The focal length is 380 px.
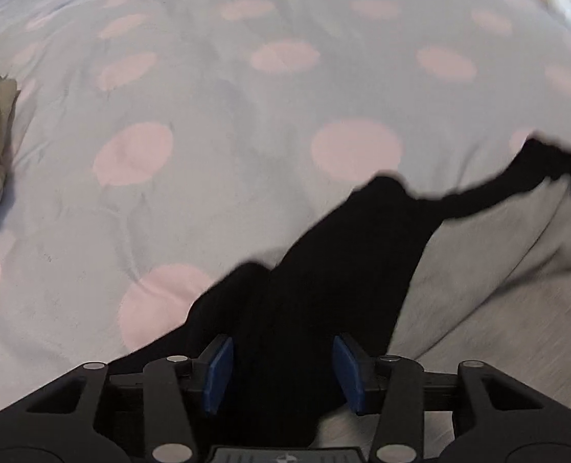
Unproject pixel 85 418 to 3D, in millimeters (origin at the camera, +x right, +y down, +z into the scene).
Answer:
(-42, 38, 64)

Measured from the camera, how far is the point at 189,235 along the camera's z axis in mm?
248

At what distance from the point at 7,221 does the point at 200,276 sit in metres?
0.193

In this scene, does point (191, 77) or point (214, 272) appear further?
point (191, 77)

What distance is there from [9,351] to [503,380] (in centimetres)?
27.9

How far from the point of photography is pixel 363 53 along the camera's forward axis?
36.6 cm

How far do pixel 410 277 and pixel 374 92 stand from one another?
0.666 feet

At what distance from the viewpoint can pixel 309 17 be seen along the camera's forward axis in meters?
0.420

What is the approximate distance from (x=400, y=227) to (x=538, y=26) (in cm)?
52.6

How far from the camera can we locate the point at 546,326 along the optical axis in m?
0.193

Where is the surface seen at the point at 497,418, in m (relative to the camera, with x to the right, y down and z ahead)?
(0.043, 0.037, 0.062)

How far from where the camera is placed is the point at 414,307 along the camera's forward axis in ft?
0.607

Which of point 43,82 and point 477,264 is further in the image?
point 43,82

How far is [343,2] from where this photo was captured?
0.447m

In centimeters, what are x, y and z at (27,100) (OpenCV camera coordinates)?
(-31.5, -16.6, 36.9)

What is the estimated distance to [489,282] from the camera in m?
0.194

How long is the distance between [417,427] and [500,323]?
166 millimetres

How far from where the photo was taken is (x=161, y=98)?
1.097 feet

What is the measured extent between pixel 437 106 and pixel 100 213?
29.9 centimetres

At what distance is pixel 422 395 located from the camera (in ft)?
0.257

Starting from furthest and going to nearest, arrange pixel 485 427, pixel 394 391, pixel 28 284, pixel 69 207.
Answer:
pixel 69 207
pixel 28 284
pixel 394 391
pixel 485 427

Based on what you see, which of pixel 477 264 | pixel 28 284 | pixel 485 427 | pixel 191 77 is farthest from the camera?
pixel 191 77

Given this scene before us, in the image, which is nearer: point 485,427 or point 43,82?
point 485,427
